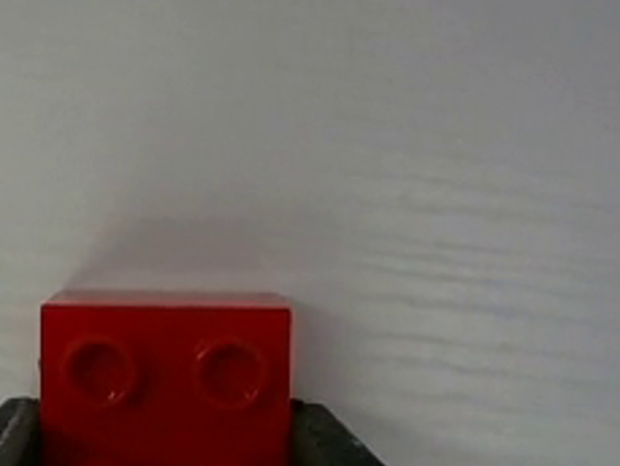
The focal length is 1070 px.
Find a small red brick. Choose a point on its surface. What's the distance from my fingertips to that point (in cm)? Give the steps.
Where the fingertips would meet: at (161, 424), depth ~ 14.9 cm
Small red brick: at (166, 415), depth ~ 13.2 cm
Ahead = object depth - fingertip depth = 13.2 - 14.9 = -1.7 cm
Right of the fingertips ~ 0.1 cm
Down from the fingertips ~ -0.3 cm
Total distance = sqrt(ahead**2 + right**2 + down**2) = sqrt((-1.7)**2 + 0.1**2 + (-0.3)**2) = 1.7 cm
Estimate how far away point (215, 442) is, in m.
0.132
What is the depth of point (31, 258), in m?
0.153
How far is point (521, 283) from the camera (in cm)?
15.1
